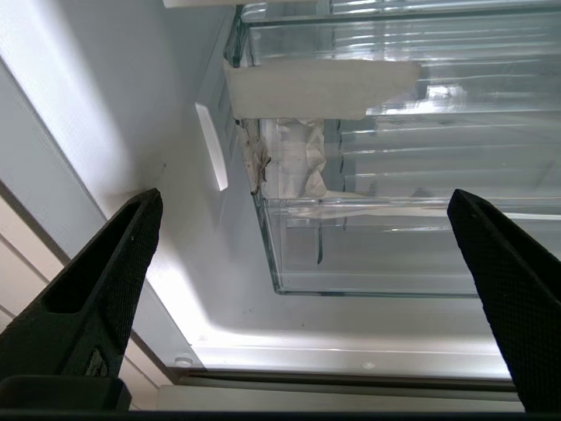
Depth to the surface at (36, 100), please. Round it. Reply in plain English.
10 cm.
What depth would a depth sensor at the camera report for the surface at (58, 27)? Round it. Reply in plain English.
That's 9 cm.
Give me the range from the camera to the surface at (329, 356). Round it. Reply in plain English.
The depth is 22 cm.
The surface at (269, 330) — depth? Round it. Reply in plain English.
Its depth is about 22 cm.
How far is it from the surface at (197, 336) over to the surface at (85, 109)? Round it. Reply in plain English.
Around 15 cm, point to point.
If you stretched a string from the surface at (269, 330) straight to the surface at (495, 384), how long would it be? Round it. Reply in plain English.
Approximately 14 cm.
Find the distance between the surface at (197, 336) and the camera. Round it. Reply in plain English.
The depth is 22 cm.
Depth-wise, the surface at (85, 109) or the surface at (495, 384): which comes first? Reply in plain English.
That's the surface at (85, 109).
